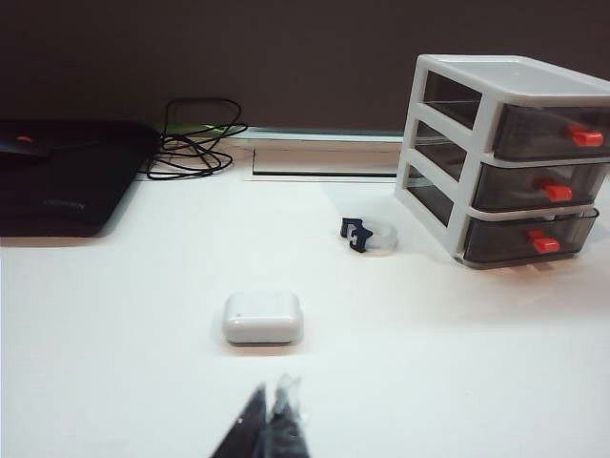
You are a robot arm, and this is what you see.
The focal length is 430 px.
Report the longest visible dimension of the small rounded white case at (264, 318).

~5.6 cm

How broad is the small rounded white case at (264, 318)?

~3.9 cm

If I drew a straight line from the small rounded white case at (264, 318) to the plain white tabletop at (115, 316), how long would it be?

~11.6 cm

